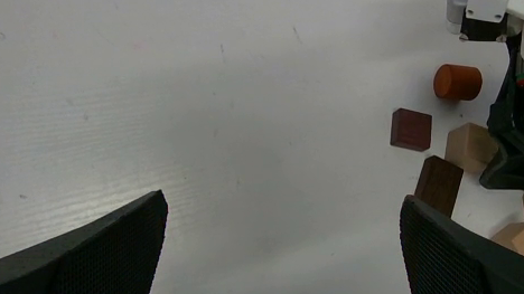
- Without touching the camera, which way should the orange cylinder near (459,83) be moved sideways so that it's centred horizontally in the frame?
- left
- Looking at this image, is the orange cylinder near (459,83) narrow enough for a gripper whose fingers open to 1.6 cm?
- no
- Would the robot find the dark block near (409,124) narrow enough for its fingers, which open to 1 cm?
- no
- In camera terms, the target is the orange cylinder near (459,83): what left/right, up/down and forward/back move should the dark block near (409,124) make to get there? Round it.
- 4 cm to the right, 3 cm up, 1 cm forward
